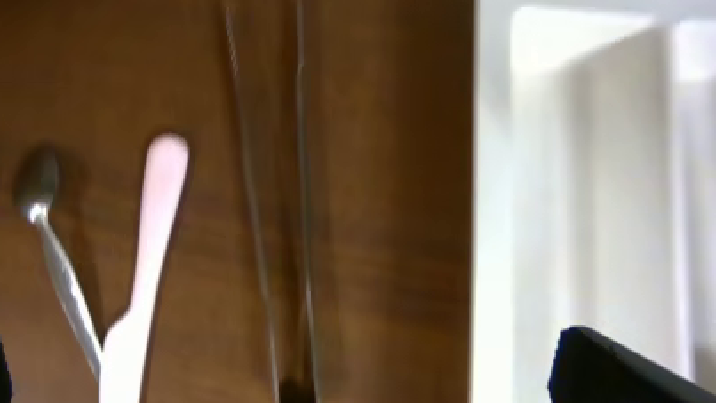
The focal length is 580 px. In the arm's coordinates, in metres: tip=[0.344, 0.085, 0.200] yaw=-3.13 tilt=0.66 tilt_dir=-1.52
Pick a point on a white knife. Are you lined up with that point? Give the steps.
White knife: at (166, 165)
Going straight down, the gripper lands at: (290, 305)
Offset right in the image ≈ -0.068 m
Offset up in the image ≈ 0.073 m
Image right, in the arm's axes = (cos(yaw), sin(yaw)) = (cos(-3.13), sin(-3.13)) = (-1.000, -0.012)
Image up, in the arm's axes = (-sin(yaw), cos(yaw)) = (0.012, -1.000)
Move = offset right × image right + offset up × image up = -0.068 × (-1.000, -0.012) + 0.073 × (0.012, -1.000) = (0.069, -0.072) m
Target = tip + move = (0.344, 0.085) + (0.069, -0.072) = (0.413, 0.013) m
Length of the move = √(0.069² + (-0.072)²) = 0.100 m
Lined up (within 0.02 m)? 0.100 ≥ 0.02, so no
